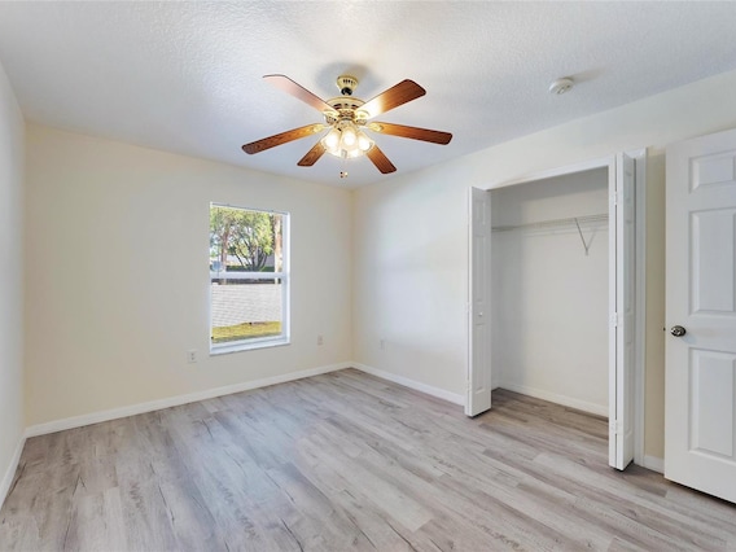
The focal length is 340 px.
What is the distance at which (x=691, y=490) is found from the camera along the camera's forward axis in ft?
6.65

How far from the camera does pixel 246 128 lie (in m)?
2.89

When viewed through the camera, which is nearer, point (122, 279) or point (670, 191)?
point (670, 191)

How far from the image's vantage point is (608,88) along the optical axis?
2250 mm

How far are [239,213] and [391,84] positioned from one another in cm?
257

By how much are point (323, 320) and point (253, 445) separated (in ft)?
7.04

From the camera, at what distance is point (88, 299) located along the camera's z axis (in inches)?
124

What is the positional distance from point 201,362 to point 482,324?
2947 mm

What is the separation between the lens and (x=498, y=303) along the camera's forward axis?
396cm

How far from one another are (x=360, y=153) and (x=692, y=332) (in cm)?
236

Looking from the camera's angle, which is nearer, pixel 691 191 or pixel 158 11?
pixel 158 11

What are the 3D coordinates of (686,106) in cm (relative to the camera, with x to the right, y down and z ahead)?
(210, -111, 220)

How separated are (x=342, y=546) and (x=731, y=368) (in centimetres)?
236

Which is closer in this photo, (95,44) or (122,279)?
(95,44)

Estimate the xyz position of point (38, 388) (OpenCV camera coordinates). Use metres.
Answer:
(-2.71, 0.92, 2.93)

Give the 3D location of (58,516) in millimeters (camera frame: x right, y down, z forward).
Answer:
(-1687, 1316, 1942)

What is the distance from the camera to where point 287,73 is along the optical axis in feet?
6.93

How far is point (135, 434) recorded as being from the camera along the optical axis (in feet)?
9.52

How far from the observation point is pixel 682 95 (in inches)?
87.1

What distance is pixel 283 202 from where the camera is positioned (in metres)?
4.32

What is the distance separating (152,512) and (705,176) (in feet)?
12.3

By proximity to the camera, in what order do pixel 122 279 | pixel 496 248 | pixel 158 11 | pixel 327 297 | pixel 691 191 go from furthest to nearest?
pixel 327 297
pixel 496 248
pixel 122 279
pixel 691 191
pixel 158 11

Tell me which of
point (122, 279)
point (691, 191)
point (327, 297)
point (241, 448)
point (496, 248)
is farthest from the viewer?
point (327, 297)
